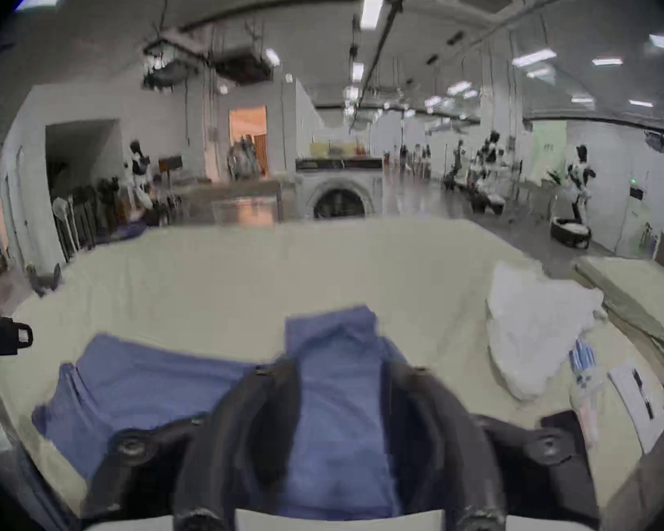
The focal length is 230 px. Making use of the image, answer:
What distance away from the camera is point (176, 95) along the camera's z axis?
413.1 centimetres

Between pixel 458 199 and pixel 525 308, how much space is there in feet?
17.65

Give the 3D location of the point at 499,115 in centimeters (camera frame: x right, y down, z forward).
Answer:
(443.2, -397.7, 415.9)

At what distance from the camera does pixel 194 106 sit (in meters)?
4.39

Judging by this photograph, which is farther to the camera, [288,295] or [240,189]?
[240,189]

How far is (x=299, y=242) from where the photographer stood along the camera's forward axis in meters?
0.77

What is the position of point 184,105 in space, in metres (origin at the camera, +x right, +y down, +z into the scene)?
(-4.003, -4.213, 4.324)

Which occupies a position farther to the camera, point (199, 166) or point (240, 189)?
point (199, 166)

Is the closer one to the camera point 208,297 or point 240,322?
point 240,322

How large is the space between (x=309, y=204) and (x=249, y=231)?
698 mm

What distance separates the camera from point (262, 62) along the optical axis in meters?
4.04

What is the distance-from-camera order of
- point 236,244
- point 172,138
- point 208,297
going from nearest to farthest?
1. point 208,297
2. point 236,244
3. point 172,138

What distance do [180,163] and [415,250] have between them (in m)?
6.19

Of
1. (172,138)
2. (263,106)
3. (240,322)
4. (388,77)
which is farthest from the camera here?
(388,77)

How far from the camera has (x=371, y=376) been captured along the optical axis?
300 millimetres

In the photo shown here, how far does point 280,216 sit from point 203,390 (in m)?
1.40

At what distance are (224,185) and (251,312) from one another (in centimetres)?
113.4

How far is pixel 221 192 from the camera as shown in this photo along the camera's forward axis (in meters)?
1.30

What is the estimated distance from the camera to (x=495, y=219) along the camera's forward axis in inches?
128.35

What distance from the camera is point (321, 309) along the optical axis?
451 mm

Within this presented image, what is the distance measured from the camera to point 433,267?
1.903 feet

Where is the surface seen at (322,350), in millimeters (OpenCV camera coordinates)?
(-16, 132, 344)

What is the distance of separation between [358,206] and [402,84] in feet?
24.66
